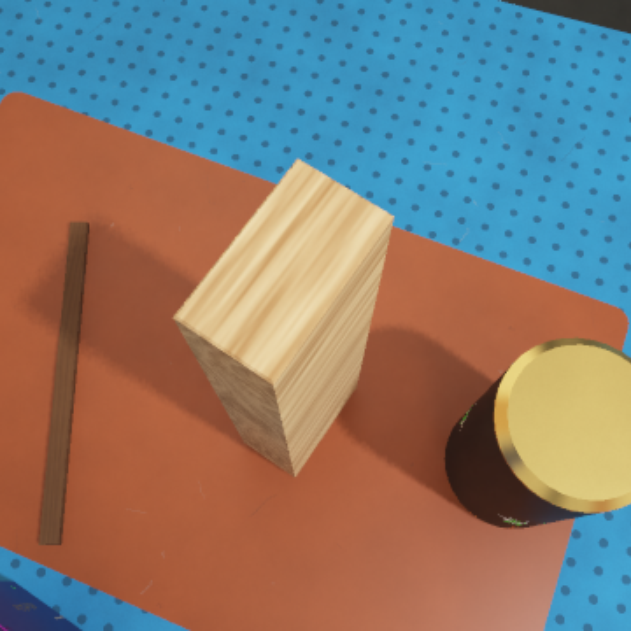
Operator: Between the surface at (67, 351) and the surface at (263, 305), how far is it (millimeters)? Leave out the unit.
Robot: 241
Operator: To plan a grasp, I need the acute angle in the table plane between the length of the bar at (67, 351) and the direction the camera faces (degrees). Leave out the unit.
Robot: 1
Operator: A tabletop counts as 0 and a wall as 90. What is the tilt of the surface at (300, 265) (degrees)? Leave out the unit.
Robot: 0
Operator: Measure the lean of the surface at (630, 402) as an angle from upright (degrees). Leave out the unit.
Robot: 90
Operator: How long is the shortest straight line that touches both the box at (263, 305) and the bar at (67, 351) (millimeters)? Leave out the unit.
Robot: 92
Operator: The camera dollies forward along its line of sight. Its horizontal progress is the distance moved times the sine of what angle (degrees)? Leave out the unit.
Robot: 19
